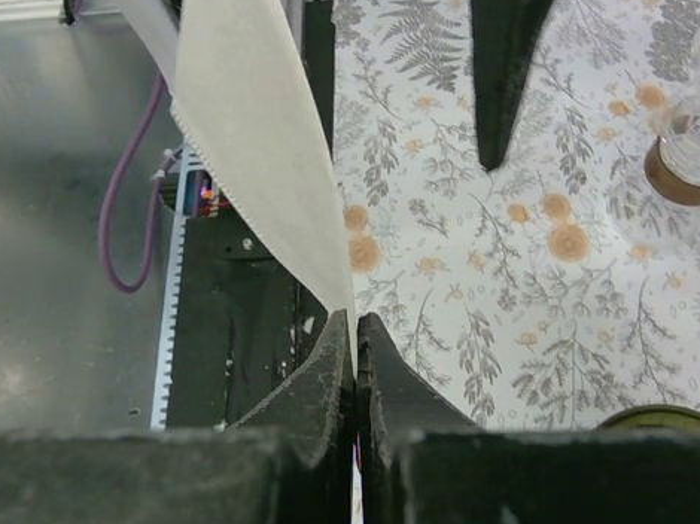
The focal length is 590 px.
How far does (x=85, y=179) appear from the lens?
0.635 metres

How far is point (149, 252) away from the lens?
23.22 inches

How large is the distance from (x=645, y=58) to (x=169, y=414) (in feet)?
2.041

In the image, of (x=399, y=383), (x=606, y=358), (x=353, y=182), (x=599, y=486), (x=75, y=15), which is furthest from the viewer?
(x=75, y=15)

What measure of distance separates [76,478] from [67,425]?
0.566m

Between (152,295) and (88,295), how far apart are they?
0.065 meters

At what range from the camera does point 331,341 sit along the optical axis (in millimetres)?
120

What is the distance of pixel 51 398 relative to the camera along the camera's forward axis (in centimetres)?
54.0

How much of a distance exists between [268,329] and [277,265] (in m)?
0.065

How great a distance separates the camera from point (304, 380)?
99mm

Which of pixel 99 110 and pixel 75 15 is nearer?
pixel 99 110

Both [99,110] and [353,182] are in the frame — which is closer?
[353,182]

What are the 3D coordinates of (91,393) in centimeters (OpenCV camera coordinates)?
(-23.6, 12.1, 53.8)

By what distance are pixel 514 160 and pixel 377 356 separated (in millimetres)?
533

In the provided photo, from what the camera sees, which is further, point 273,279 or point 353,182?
point 353,182

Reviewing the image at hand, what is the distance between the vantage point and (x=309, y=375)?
101 millimetres

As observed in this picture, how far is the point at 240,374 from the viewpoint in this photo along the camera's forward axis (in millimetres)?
533

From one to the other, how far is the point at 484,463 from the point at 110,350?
22.63 inches

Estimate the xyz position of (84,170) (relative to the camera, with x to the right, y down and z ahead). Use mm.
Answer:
(-290, -100, 640)

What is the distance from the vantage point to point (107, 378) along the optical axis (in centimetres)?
54.2

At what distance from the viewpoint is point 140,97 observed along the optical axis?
67.4cm

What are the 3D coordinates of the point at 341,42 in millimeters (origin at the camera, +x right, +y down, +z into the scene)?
(-9, -259, 685)

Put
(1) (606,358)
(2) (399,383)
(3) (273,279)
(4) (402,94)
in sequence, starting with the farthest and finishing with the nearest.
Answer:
(4) (402,94) > (3) (273,279) > (1) (606,358) > (2) (399,383)
